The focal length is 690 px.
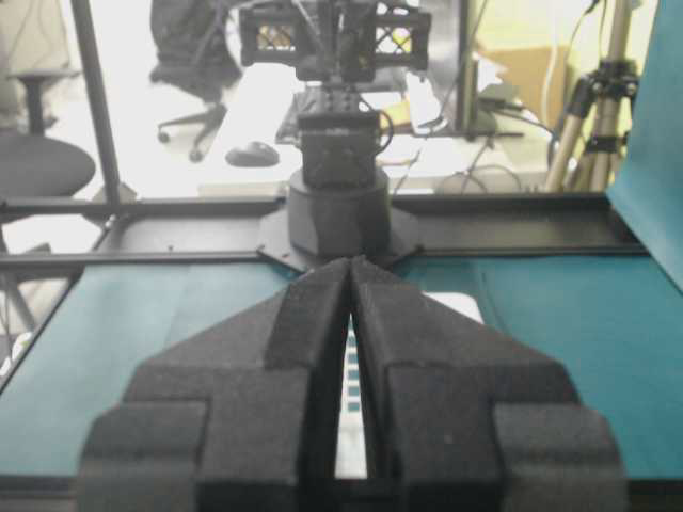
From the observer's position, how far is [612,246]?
82.6cm

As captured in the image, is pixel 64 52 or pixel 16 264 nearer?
pixel 16 264

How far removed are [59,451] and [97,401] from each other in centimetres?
6.2

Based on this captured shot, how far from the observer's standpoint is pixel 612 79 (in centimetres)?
103.3

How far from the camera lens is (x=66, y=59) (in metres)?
3.944

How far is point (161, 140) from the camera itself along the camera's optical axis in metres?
3.352

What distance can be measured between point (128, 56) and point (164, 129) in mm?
544

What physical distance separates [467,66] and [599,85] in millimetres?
315

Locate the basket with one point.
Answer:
(460, 307)

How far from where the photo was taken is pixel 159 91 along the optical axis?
3715 mm

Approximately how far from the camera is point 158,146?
3.296 m

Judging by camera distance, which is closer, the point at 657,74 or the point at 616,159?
the point at 657,74

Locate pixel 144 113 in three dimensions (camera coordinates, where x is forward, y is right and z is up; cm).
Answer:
(372.8, -103.6, 82.1)

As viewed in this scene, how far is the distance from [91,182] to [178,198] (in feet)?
3.385

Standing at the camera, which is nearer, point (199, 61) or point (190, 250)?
point (190, 250)

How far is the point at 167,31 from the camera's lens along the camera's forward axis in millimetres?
3110

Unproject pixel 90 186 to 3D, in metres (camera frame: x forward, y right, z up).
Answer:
(1.917, -0.683, 0.221)

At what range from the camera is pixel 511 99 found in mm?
1452
